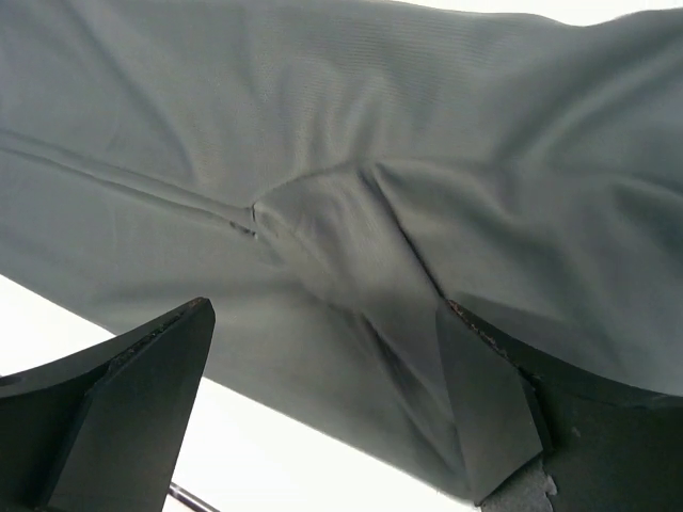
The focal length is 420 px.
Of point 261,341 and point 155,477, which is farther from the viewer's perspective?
point 261,341

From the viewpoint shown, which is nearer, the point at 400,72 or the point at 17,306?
the point at 400,72

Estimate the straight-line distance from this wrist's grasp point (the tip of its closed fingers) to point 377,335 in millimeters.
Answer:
60

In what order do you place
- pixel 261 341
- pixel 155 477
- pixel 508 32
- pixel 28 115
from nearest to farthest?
pixel 155 477 → pixel 508 32 → pixel 261 341 → pixel 28 115

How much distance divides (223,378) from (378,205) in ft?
0.496

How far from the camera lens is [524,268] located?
0.532 ft

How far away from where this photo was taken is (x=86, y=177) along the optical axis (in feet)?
0.868

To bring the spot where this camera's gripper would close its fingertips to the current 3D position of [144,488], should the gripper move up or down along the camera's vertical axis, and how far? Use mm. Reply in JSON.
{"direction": "down", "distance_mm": 38}

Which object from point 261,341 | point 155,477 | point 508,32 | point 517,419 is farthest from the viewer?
point 261,341

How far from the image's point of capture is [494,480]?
0.313 ft

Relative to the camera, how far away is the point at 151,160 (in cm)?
23.5

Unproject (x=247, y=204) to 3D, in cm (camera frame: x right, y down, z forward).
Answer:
(-4.8, -3.0, 21.4)

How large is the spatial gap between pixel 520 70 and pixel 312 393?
7.08 inches

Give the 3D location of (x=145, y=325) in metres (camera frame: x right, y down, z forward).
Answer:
(-0.053, 0.017, 0.113)

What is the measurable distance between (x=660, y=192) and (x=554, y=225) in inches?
1.30

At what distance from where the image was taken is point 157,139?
229mm

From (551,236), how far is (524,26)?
0.074m

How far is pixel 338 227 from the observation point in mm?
194

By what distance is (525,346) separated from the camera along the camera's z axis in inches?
3.94

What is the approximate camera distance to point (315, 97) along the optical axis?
18.2 centimetres

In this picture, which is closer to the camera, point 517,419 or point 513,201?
point 517,419

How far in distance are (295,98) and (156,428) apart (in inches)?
5.65

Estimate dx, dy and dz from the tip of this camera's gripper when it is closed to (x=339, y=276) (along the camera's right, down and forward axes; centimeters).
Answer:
(0.5, -1.0, 5.1)

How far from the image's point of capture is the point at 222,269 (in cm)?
23.3

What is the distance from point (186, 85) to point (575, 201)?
187mm

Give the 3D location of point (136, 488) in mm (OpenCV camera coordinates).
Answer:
(-48, 52, 95)

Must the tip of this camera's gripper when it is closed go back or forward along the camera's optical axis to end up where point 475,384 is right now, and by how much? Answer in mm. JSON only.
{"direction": "back", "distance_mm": 40}
